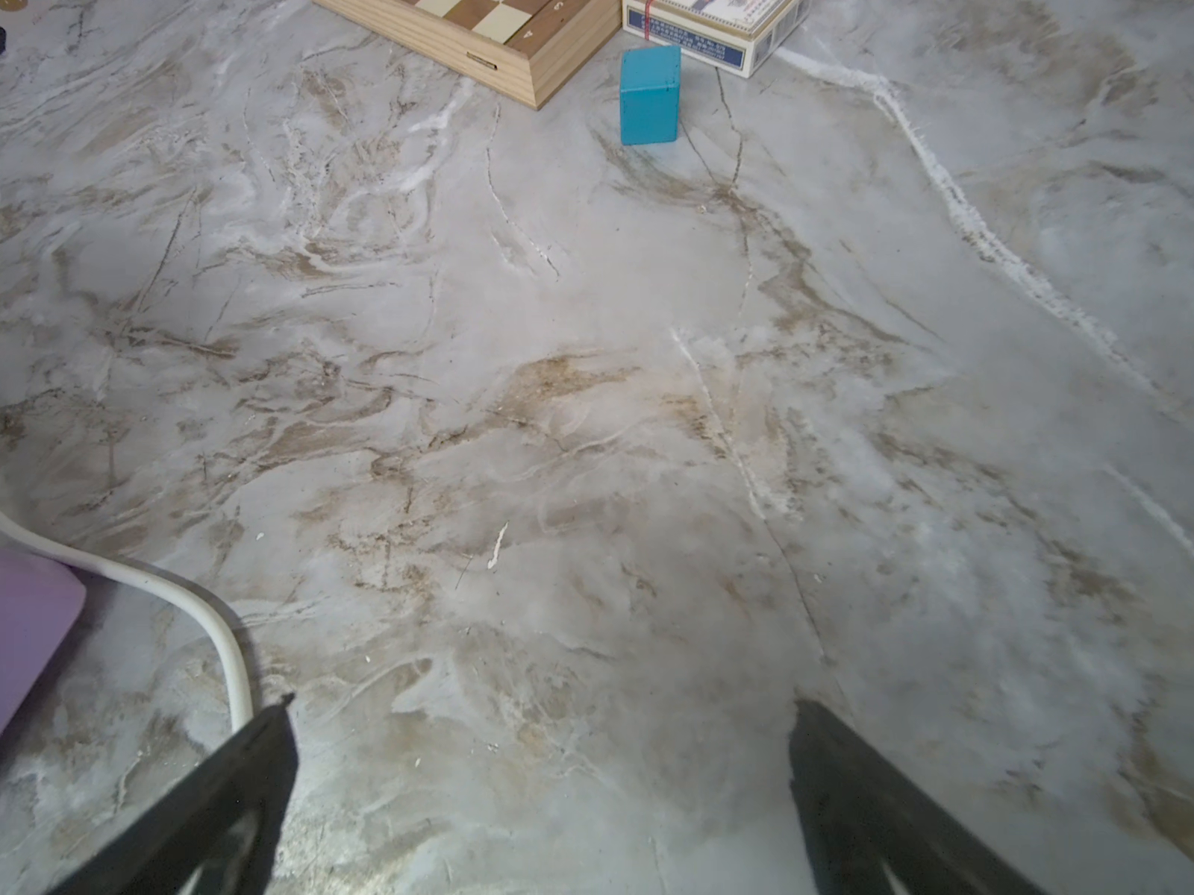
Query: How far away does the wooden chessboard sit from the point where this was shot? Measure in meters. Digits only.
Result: 0.273
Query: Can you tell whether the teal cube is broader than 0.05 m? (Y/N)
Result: N
